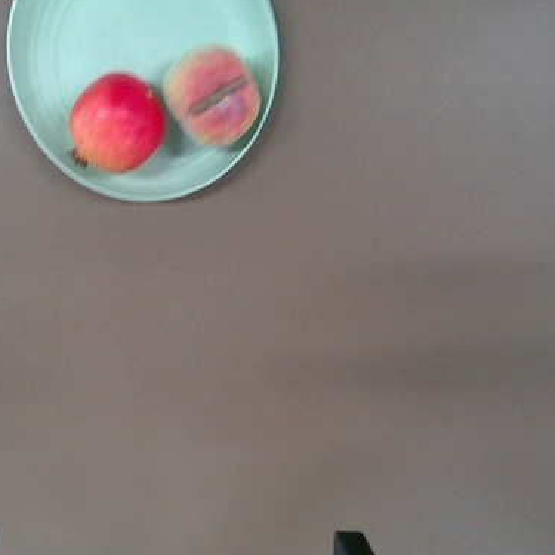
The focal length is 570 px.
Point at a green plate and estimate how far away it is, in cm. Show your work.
Location: (77, 28)
Edges: (12, 89), (274, 89)
Span in the image = 274 - 12 = 262 px
Physical span ≈ 22.4 cm
Distance from the camera = focal length * physical span / span in the image = 570 * 22.4 / 262 = 48.7 cm
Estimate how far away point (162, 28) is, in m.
0.488
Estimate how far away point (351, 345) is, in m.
0.586
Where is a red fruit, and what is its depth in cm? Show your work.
Location: (117, 117)
Edges: (116, 73), (116, 172)
Span in the image = 172 - 73 = 99 px
Physical span ≈ 7.7 cm
Distance from the camera = focal length * physical span / span in the image = 570 * 7.7 / 99 = 44.3 cm
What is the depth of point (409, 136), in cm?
51.6
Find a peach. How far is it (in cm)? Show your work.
Location: (212, 95)
Edges: (185, 55), (239, 136)
Span in the image = sqrt((239 - 185)^2 + (136 - 55)^2) = 97 px
Physical span ≈ 7.5 cm
Distance from the camera = focal length * physical span / span in the image = 570 * 7.5 / 97 = 44.1 cm
